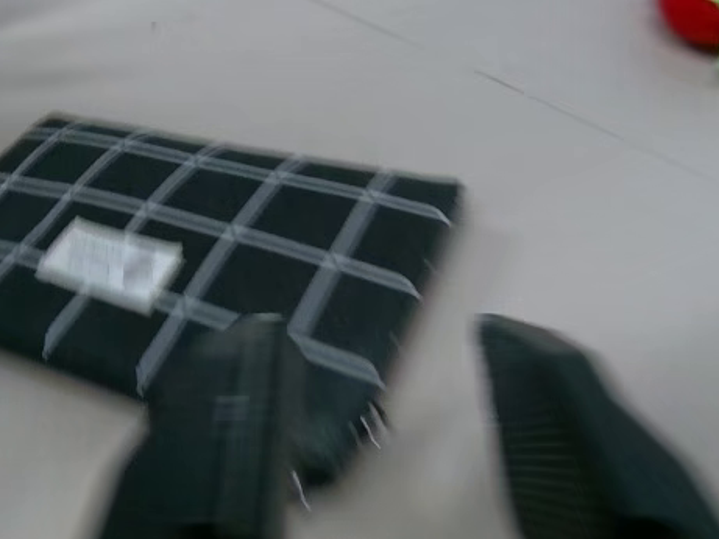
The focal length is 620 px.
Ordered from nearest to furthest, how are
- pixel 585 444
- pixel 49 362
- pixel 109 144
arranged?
pixel 585 444 → pixel 49 362 → pixel 109 144

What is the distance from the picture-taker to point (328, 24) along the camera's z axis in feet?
1.20

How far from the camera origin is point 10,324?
0.649ft

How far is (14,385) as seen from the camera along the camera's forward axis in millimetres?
206

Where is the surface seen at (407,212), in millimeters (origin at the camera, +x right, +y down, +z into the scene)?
(17, -21, 228)

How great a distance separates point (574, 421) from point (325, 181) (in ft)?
0.60

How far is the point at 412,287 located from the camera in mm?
204

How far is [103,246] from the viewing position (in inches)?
8.73

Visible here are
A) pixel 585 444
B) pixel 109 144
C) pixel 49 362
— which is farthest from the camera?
pixel 109 144

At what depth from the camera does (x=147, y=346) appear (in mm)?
190

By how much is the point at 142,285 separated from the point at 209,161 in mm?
71

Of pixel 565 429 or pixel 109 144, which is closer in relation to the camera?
pixel 565 429

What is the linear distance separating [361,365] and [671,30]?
27.6 cm

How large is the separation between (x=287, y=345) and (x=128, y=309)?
127mm

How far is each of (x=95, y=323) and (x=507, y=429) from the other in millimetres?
155

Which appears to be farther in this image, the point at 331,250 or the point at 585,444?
the point at 331,250

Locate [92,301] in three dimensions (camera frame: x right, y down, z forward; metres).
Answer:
(-0.091, 0.011, 0.204)

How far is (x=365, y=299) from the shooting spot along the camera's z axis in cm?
20.0

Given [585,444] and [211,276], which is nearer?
[585,444]

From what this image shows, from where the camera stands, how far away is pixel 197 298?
0.666ft

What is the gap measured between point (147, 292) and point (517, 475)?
0.511ft

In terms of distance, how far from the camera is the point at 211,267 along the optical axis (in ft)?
0.70

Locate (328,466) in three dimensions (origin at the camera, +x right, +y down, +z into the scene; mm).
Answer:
(-8, 48, 150)
